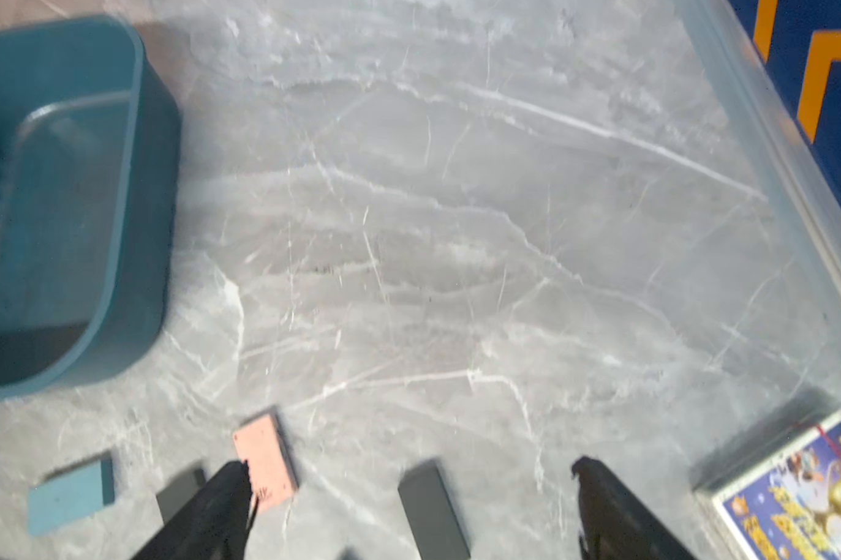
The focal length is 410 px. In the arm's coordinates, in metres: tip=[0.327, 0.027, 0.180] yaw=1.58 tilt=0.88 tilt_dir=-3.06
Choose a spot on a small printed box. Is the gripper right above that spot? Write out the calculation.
Small printed box: at (819, 516)
Spot straight below the gripper: (436, 461)
Offset right in the image ≈ 0.192 m
Offset up in the image ≈ -0.021 m
Image right, in the arm's axes = (cos(yaw), sin(yaw)) = (cos(1.58), sin(1.58)) = (-0.009, 1.000)
Image up, in the arm's axes = (-sin(yaw), cos(yaw)) = (-1.000, -0.009)
Move = offset right × image right + offset up × image up = 0.192 × (-0.009, 1.000) + (-0.021) × (-1.000, -0.009) = (0.019, 0.192) m
Goal = tip + move = (0.327, 0.027) + (0.019, 0.192) = (0.346, 0.219) m
Length of the move = √(0.019² + 0.192²) = 0.193 m
Lined up (within 0.02 m)? 0.193 ≥ 0.02, so no
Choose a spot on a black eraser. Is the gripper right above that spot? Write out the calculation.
Black eraser: at (433, 518)
Spot straight below the gripper: (436, 461)
Offset right in the image ≈ -0.002 m
Offset up in the image ≈ -0.028 m
Image right, in the arm's axes = (cos(yaw), sin(yaw)) = (cos(1.58), sin(1.58)) = (-0.009, 1.000)
Image up, in the arm's axes = (-sin(yaw), cos(yaw)) = (-1.000, -0.009)
Move = offset right × image right + offset up × image up = -0.002 × (-0.009, 1.000) + (-0.028) × (-1.000, -0.009) = (0.028, -0.002) m
Goal = tip + move = (0.327, 0.027) + (0.028, -0.002) = (0.355, 0.025) m
Length of the move = √(0.028² + (-0.002)²) = 0.028 m
Lined up (within 0.02 m)? 0.028 ≥ 0.02, so no
